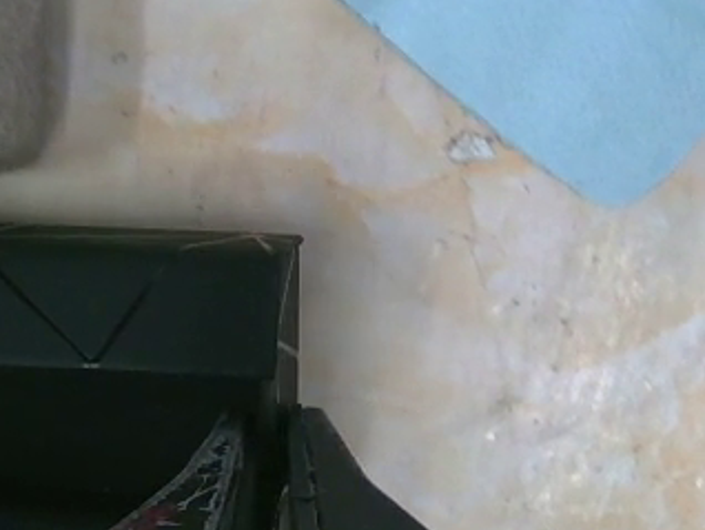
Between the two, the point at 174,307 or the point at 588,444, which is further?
the point at 588,444

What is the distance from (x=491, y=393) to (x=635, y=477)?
0.108 feet

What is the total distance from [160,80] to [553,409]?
9.8 centimetres

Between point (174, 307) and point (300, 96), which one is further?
point (300, 96)

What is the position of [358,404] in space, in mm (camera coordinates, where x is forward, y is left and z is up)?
(170, -1, -28)

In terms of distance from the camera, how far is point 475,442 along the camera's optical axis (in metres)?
0.17

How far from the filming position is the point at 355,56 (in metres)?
0.16

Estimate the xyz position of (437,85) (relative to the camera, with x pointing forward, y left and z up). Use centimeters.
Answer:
(16.2, -1.5, 3.3)

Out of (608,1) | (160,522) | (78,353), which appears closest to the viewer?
(160,522)

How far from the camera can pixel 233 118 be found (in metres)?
0.16

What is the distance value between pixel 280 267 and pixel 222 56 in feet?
0.17

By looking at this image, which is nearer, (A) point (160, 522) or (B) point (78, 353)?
(A) point (160, 522)

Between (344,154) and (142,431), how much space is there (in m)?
0.06

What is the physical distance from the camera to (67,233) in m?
0.14

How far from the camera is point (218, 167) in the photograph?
0.17m

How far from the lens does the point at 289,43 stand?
162mm

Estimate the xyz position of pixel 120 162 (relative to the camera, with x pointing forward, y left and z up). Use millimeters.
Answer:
(165, 44, 19)

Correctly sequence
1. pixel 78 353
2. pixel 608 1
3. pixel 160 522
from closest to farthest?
pixel 160 522
pixel 78 353
pixel 608 1

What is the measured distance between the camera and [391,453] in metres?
0.17

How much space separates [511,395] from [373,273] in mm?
36

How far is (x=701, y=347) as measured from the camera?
0.551 feet

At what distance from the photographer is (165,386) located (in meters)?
0.13

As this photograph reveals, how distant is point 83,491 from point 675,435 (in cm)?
11.4
